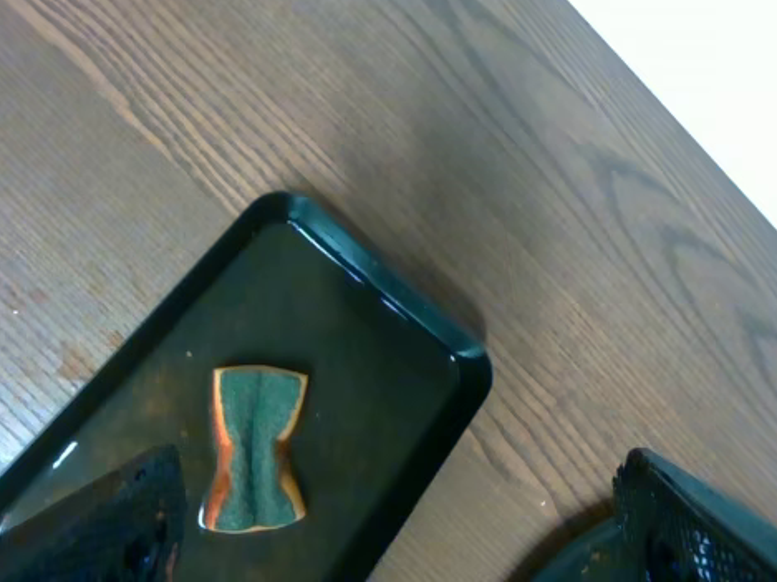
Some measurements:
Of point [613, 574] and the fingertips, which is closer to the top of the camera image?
The fingertips are nearer the top of the camera image than point [613, 574].

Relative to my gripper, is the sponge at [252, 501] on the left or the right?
Aligning the TCP with the sponge requires a shift to the left.

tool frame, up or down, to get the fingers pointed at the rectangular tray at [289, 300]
In the tool frame, the vertical direction toward the rectangular tray at [289, 300] is down.

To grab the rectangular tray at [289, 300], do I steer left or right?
The rectangular tray lies to the gripper's left.

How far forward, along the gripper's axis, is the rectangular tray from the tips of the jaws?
The gripper's remaining advance to be level with the rectangular tray is 24.2 cm.

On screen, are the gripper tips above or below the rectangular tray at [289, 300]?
In the photo, the gripper tips are below the rectangular tray at [289, 300].

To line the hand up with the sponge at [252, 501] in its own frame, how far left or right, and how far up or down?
The alignment correction needed for the sponge at [252, 501] in the gripper's frame is 8.3 cm to the left and 17.0 cm down.

